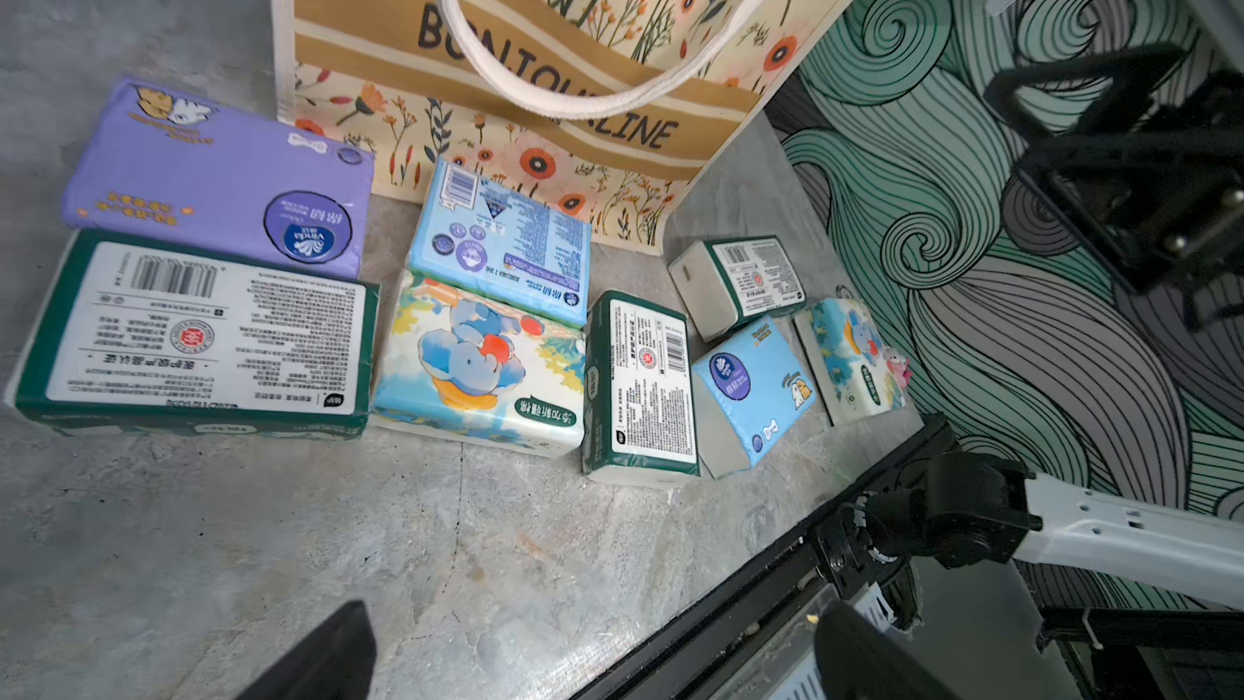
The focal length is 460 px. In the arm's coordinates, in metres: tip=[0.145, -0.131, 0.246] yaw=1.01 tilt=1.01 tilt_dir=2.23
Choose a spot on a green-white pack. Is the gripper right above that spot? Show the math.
Green-white pack: pixel (735, 282)
Going straight down, the gripper lands at: (406, 601)
Offset right in the picture ≈ 0.265 m
Offset up in the picture ≈ 0.269 m
Picture right, in the arm's axes = (cos(yaw), sin(yaw)) = (cos(1.01), sin(1.01)) = (0.532, 0.847)
Picture up, in the arm's axes = (-sin(yaw), cos(yaw)) = (-0.847, 0.532)
Move = offset right × picture right + offset up × picture up = 0.265 × (0.532, 0.847) + 0.269 × (-0.847, 0.532) = (-0.087, 0.368) m
Target = tip + move = (0.145, -0.131) + (-0.087, 0.368) = (0.058, 0.237) m
Distance to move = √((-0.087)² + 0.368²) = 0.378 m
Lined up (within 0.02 m)? 0.378 ≥ 0.02, so no
